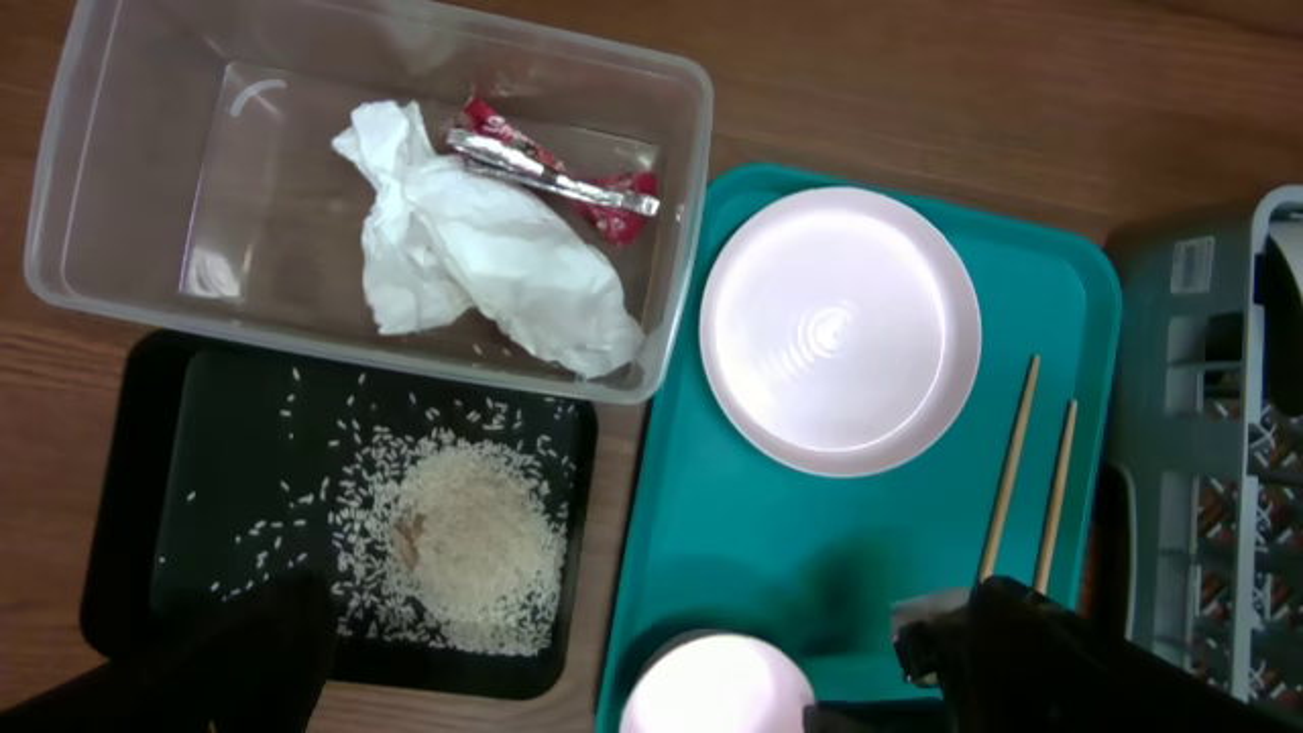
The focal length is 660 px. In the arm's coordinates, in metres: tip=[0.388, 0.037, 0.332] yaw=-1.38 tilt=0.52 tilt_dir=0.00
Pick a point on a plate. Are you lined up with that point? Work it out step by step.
Plate: at (839, 304)
Going straight down, the gripper lands at: (598, 449)
Error right in the picture ≈ 0.159 m
Error up in the picture ≈ 0.098 m
Picture right, in the arm's axes = (cos(yaw), sin(yaw)) = (cos(-1.38), sin(-1.38)) = (0.190, -0.982)
Picture up, in the arm's axes = (-sin(yaw), cos(yaw)) = (0.982, 0.190)
Move = error right × picture right + error up × picture up = 0.159 × (0.190, -0.982) + 0.098 × (0.982, 0.190) = (0.126, -0.138) m
Goal = tip + move = (0.388, 0.037) + (0.126, -0.138) = (0.514, -0.101) m
Distance to move = √(0.126² + (-0.138)²) = 0.187 m
Lined up (within 0.02 m)? 0.187 ≥ 0.02, so no
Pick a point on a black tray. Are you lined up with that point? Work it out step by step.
Black tray: at (143, 597)
Going straight down, the gripper lands at: (598, 449)
Error right in the picture ≈ -0.274 m
Error up in the picture ≈ -0.092 m
Picture right, in the arm's axes = (cos(yaw), sin(yaw)) = (cos(-1.38), sin(-1.38)) = (0.190, -0.982)
Picture up, in the arm's axes = (-sin(yaw), cos(yaw)) = (0.982, 0.190)
Move = error right × picture right + error up × picture up = -0.274 × (0.190, -0.982) + (-0.092) × (0.982, 0.190) = (-0.142, 0.252) m
Goal = tip + move = (0.388, 0.037) + (-0.142, 0.252) = (0.246, 0.289) m
Distance to move = √((-0.142)² + 0.252²) = 0.289 m
Lined up (within 0.02 m)? 0.289 ≥ 0.02, so no
